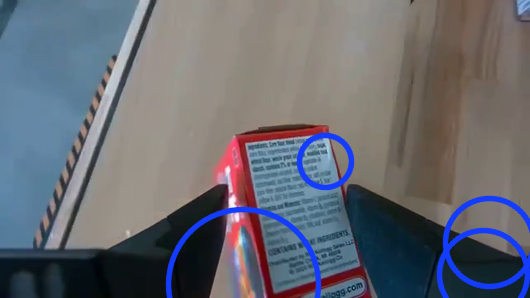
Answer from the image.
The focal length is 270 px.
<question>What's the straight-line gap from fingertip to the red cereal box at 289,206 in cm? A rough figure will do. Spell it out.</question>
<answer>One centimetre.</answer>
